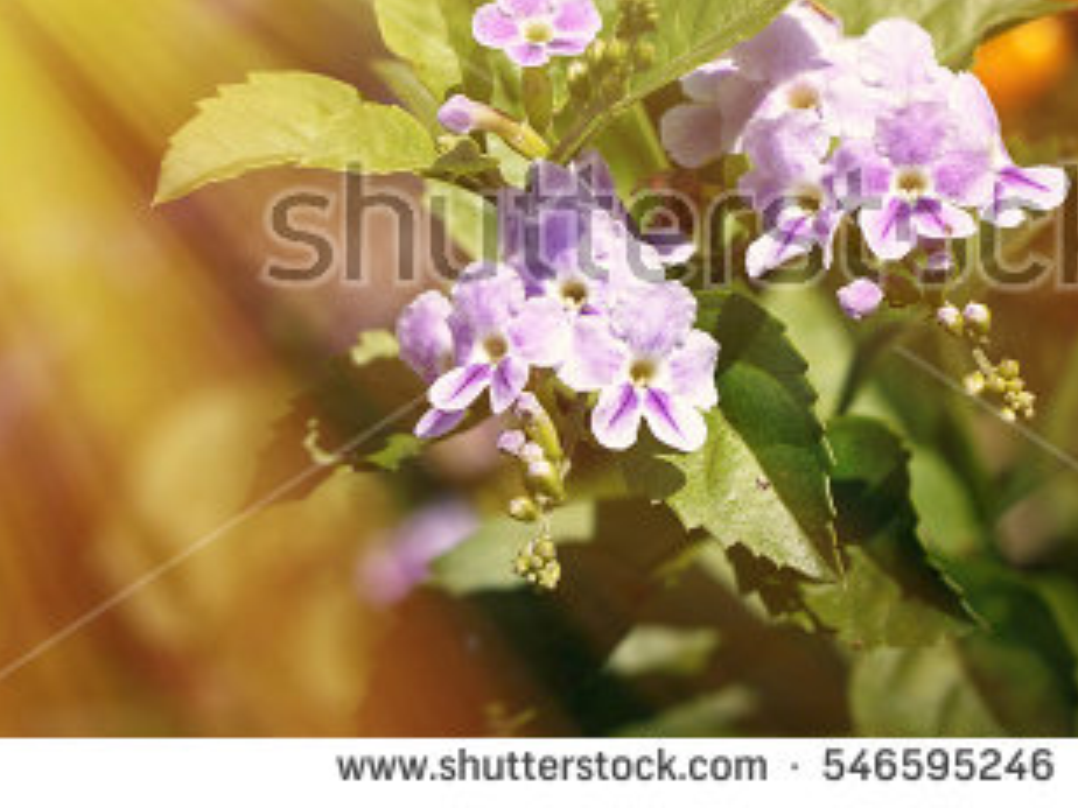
How wide must the gripper open to fit around the flower cluster near (855, 145)?
[1] 3cm
[2] 1cm
[3] 2cm
[4] 4cm
4

